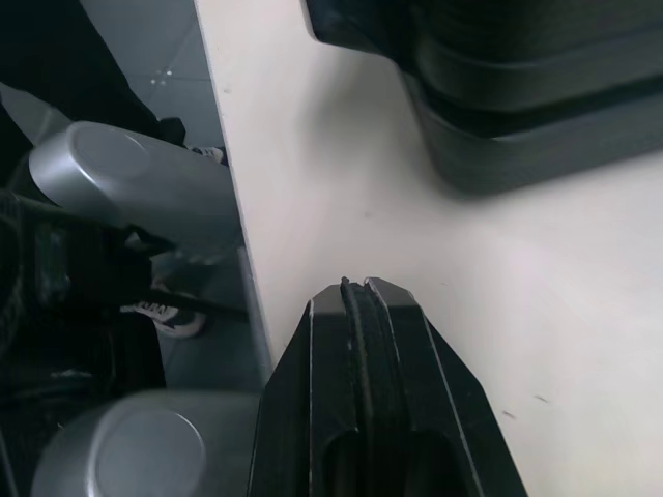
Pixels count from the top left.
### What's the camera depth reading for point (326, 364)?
~2.5 inches

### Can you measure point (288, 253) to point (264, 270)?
~0.4 inches

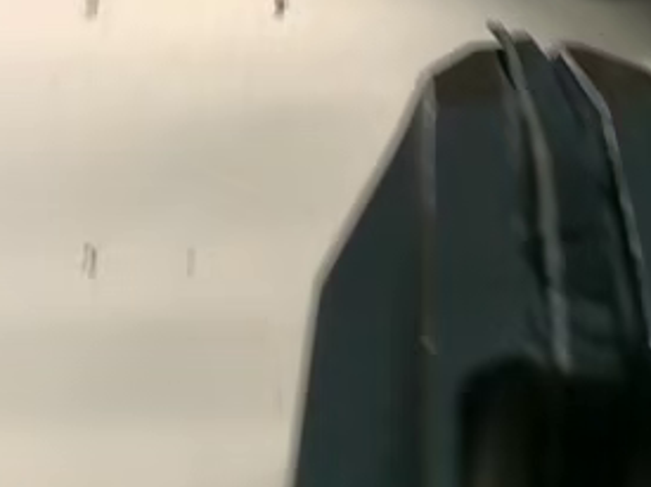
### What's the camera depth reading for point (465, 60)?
~3.2 inches

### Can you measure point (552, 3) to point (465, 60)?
~3.9 inches

